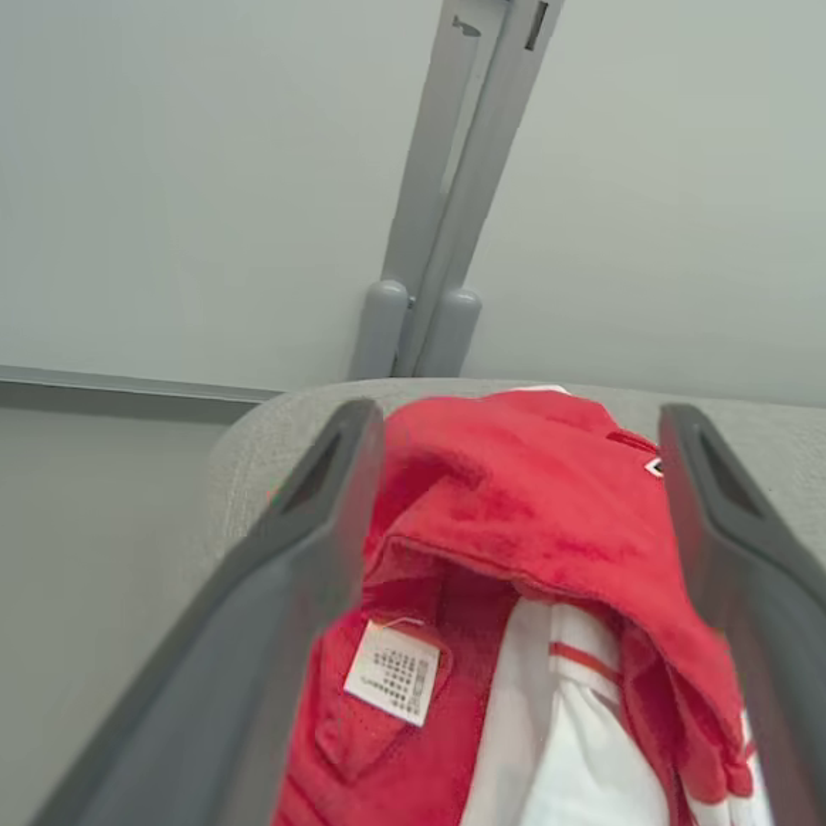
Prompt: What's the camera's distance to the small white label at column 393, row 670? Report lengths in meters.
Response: Roughly 0.210 m.

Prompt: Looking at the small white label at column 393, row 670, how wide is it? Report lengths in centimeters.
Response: 2.6 cm, roughly.

